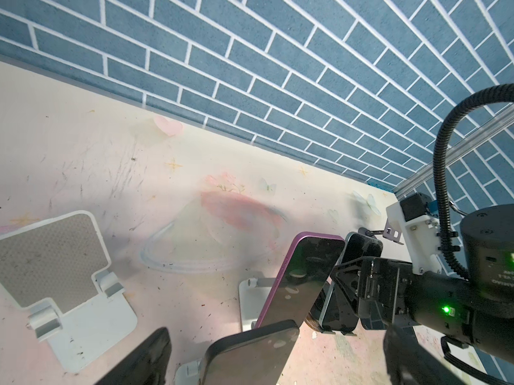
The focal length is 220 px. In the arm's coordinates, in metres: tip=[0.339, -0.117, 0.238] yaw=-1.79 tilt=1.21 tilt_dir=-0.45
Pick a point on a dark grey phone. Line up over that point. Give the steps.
Dark grey phone: pixel (252, 353)
Spot straight below the gripper: (230, 346)
Offset right in the image ≈ 0.021 m
Offset up in the image ≈ -0.002 m
Image right, in the arm's axes = (cos(yaw), sin(yaw)) = (cos(-1.79), sin(-1.79)) = (-0.217, -0.976)
Image up, in the arm's axes = (-sin(yaw), cos(yaw)) = (0.976, -0.217)
Move = offset right × image right + offset up × image up = 0.021 × (-0.217, -0.976) + (-0.002) × (0.976, -0.217) = (-0.007, -0.020) m
Target = tip + move = (0.339, -0.117) + (-0.007, -0.020) = (0.332, -0.137) m
Length of the move = √((-0.007)² + (-0.020)²) = 0.021 m
Lined up to begin with (within 0.02 m)? 0.021 ≥ 0.02, so no
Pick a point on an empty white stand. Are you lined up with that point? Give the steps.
Empty white stand: pixel (42, 260)
Spot straight below the gripper: (230, 346)
Offset right in the image ≈ -0.132 m
Offset up in the image ≈ 0.055 m
Image right, in the arm's axes = (cos(yaw), sin(yaw)) = (cos(-1.79), sin(-1.79)) = (-0.217, -0.976)
Image up, in the arm's axes = (-sin(yaw), cos(yaw)) = (0.976, -0.217)
Move = offset right × image right + offset up × image up = -0.132 × (-0.217, -0.976) + 0.055 × (0.976, -0.217) = (0.082, 0.117) m
Target = tip + move = (0.339, -0.117) + (0.082, 0.117) = (0.421, 0.000) m
Length of the move = √(0.082² + 0.117²) = 0.143 m
Lined up (within 0.02 m)? 0.143 ≥ 0.02, so no
